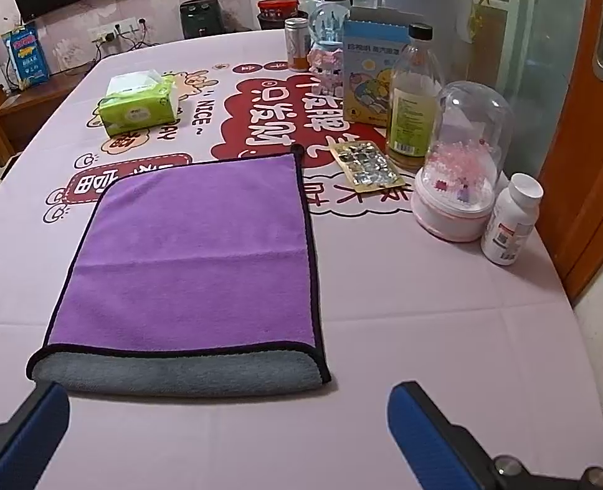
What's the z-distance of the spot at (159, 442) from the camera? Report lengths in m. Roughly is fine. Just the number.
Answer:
0.28
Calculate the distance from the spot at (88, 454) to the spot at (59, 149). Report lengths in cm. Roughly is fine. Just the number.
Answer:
59
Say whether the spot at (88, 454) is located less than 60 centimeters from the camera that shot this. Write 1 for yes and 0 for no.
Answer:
1
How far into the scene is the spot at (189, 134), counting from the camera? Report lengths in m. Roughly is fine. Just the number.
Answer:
0.61
